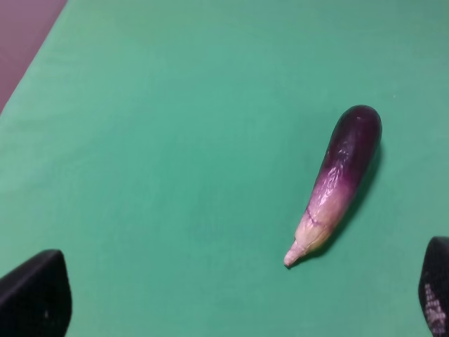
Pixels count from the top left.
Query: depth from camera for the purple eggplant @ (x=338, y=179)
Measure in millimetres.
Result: 357 millimetres
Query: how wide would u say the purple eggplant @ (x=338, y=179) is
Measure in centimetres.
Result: 3.4 centimetres
